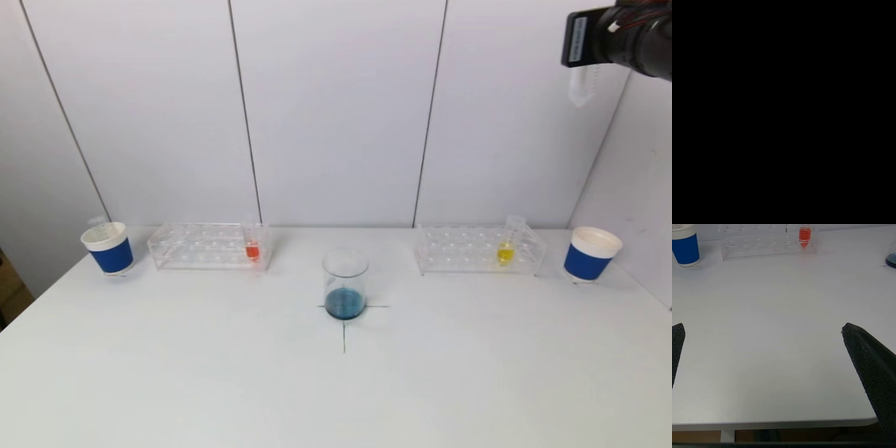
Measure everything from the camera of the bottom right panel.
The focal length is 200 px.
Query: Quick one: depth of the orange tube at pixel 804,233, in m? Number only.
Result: 0.504
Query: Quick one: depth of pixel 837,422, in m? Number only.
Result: 0.221
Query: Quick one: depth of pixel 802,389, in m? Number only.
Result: 0.241
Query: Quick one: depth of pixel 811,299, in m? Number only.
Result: 0.379
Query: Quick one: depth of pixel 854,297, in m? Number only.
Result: 0.384
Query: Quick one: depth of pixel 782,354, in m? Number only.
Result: 0.279
